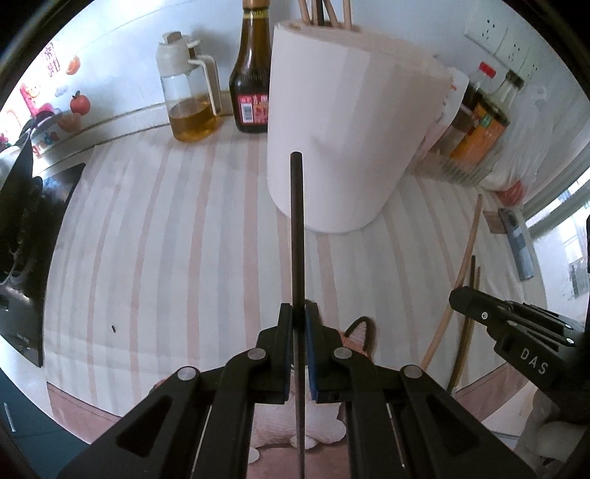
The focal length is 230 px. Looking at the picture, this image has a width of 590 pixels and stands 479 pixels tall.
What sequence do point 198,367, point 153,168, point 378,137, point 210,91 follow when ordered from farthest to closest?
point 153,168 > point 210,91 > point 198,367 > point 378,137

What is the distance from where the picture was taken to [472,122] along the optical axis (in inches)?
9.42

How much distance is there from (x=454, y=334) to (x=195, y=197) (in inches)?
15.49

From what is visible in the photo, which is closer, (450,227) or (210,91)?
(210,91)

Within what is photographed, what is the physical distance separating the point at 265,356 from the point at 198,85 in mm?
331

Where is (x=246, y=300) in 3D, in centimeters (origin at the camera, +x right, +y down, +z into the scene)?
(-5.3, 5.4, 23.0)

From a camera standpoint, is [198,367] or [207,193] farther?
[207,193]

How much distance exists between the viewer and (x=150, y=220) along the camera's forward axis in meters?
0.253

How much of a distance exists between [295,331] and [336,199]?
0.453 ft

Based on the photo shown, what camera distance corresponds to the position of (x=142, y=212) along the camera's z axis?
0.256 m

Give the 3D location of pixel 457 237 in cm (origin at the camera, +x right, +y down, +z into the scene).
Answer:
(25.7, -2.0, 29.4)

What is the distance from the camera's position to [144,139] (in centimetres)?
31.0

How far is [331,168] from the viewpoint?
0.180 meters

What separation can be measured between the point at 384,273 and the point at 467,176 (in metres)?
0.280

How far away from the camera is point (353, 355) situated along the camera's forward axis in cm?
7.7

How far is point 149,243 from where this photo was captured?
0.241 meters

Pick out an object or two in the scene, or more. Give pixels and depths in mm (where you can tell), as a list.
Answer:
- clear tray (464, 165)
- oil dispenser (190, 95): 239 mm
- black chopstick (296, 221)
- tall white holder (342, 122): 137 mm
- dark sauce bottle (251, 73): 226 mm

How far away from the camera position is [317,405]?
0.192 metres
